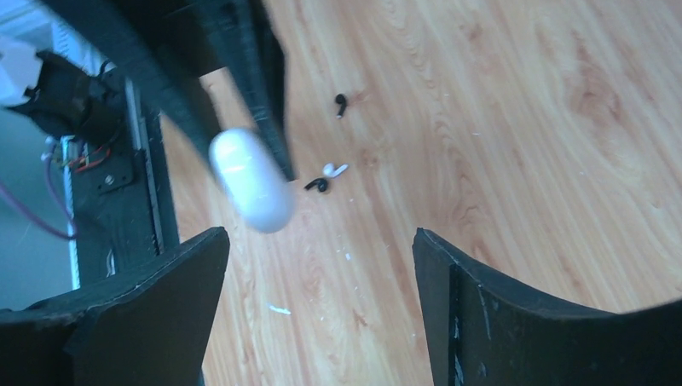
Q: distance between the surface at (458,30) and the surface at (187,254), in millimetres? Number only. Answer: 500
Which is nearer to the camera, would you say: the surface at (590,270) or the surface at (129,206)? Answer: surface at (590,270)
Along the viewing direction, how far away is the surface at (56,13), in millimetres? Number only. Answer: 127
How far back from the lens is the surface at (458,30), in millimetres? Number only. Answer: 499
